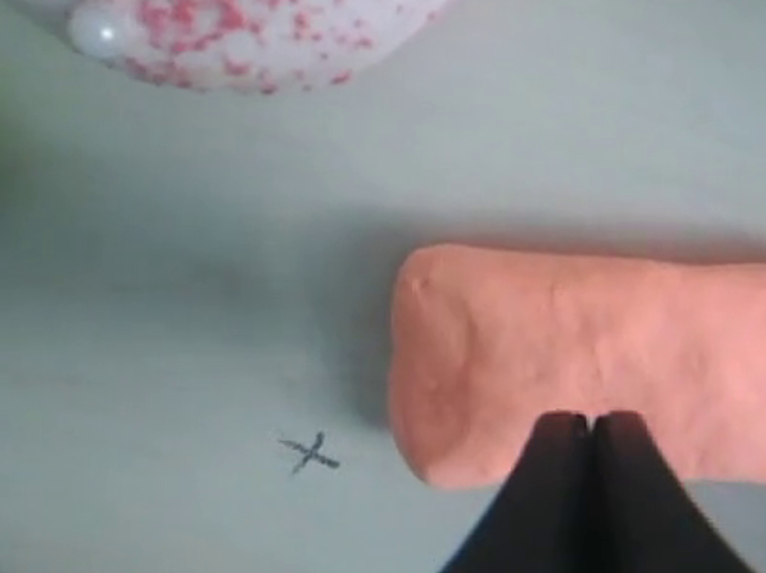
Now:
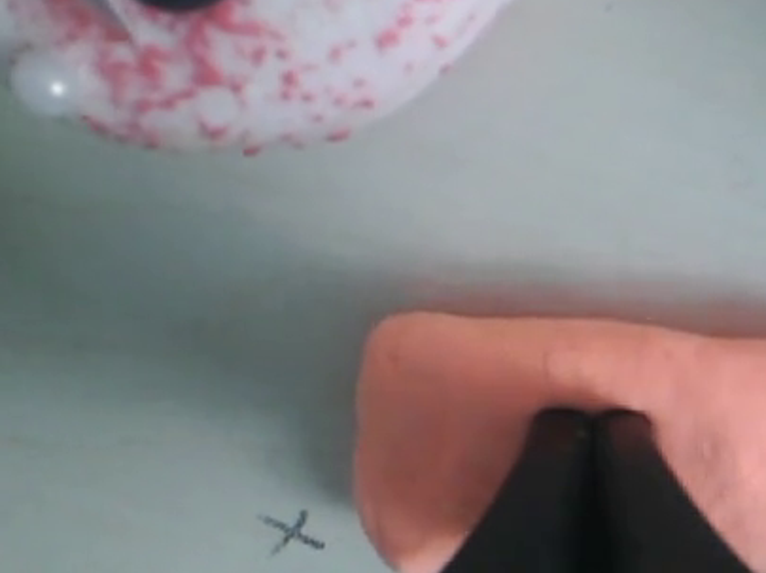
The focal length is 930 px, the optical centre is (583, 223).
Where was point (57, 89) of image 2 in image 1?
[107, 35]
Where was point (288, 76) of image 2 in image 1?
[299, 18]
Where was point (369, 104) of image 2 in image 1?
[368, 44]
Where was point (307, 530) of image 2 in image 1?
[324, 451]
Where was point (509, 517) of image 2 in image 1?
on the gripper
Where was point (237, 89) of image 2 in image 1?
[256, 31]
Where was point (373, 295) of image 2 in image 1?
[379, 235]
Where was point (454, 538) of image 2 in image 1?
[457, 441]
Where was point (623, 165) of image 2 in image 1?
[596, 108]
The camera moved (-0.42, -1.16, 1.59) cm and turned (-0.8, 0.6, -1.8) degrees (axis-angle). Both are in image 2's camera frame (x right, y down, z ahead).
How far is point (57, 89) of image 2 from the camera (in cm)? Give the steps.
Match in image 1: (107, 35)
Lens distortion: small
Corrected for the turn = (107, 35) rotated by (0.8, -0.6, 1.8) degrees = (100, 5)
Disparity in y = 5 - 89 = -84 px
Pixels from centre = 5 - 223 = -218 px
Depth = (focal length * move down - pixels from centre * move ahead) / disparity = (930 * (-1.16) - (-218) * 1.59) / (-84) = (-1078.8 - (-346.62)) / (-84) = -732.18 / (-84) = 8.7 cm
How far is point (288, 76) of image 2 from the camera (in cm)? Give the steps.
Match in image 1: (299, 18)
Lens distortion: small
Corrected for the turn = (299, 18) rotated by (0.8, -0.6, 1.8) degrees = (294, -5)
Disparity in y = -5 - 76 = -81 px
Pixels from centre = -5 - 223 = -228 px
Depth = (focal length * move down - pixels from centre * move ahead) / disparity = (930 * (-1.16) - (-228) * 1.59) / (-81) = (-1078.8 - (-362.52)) / (-81) = -716.28 / (-81) = 8.8 cm
